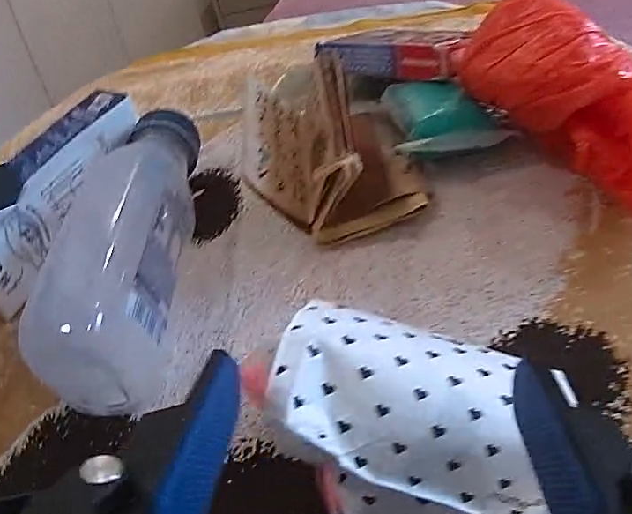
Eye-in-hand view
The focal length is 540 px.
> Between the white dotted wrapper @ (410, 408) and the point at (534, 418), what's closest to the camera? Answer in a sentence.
The point at (534, 418) is nearer.
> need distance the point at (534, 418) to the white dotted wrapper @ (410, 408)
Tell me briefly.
Roughly 3.7 cm.
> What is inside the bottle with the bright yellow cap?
The bottle's cap is not bright yellow but dark.
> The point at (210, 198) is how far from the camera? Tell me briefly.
28.3 cm from the camera.
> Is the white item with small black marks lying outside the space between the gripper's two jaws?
No, it lies between the two jaws.
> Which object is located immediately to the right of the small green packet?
The crumpled red plastic bag
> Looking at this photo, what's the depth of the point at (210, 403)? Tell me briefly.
Depth: 10.2 cm.
